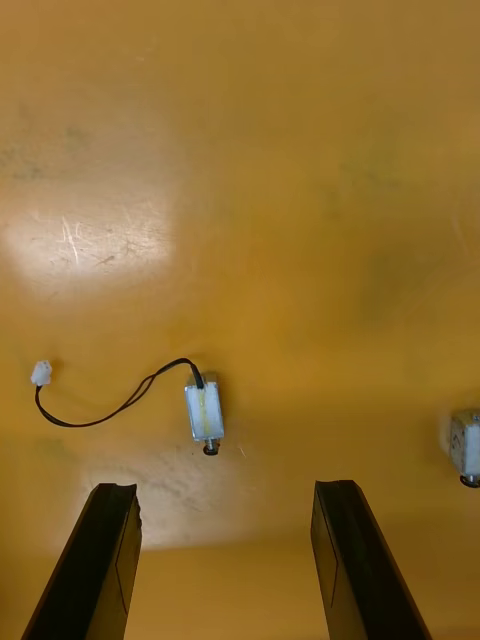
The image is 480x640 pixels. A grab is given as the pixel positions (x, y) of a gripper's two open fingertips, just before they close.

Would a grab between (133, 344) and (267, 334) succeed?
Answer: No

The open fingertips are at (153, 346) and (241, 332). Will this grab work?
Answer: No

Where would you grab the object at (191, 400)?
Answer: [[159, 412], [253, 406]]

